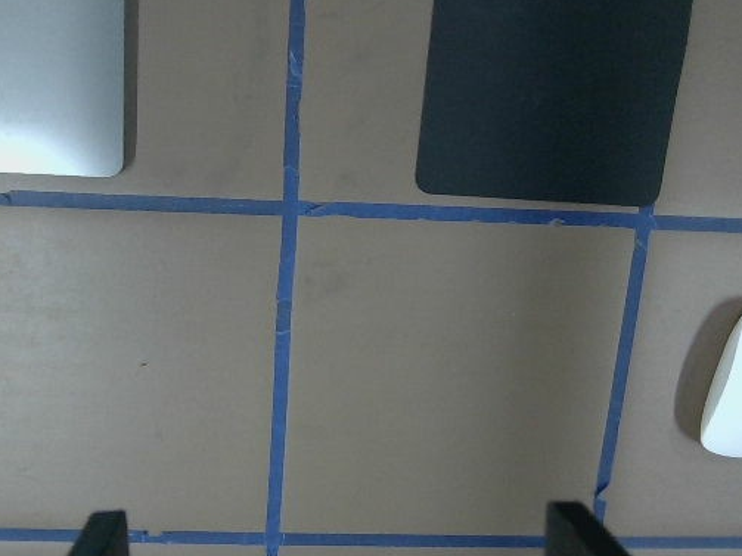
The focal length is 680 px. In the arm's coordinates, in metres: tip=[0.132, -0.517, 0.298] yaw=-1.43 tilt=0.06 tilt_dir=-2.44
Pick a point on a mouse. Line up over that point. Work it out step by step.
Mouse: pixel (726, 418)
Where the gripper would land: (287, 298)
Offset right in the picture ≈ 0.305 m
Offset up in the picture ≈ -0.091 m
Picture right, in the arm's axes = (cos(yaw), sin(yaw)) = (cos(-1.43), sin(-1.43)) = (0.140, -0.990)
Picture up, in the arm's axes = (-sin(yaw), cos(yaw)) = (0.990, 0.140)
Move = offset right * picture right + offset up * picture up = 0.305 * (0.140, -0.990) + (-0.091) * (0.990, 0.140) = (-0.047, -0.315) m
New position = tip + move = (0.132, -0.517) + (-0.047, -0.315) = (0.085, -0.832) m
Distance to move = sqrt((-0.047)^2 + (-0.315)^2) = 0.318 m
Lined up before moving (within 0.02 m)? 0.318 >= 0.02, so no
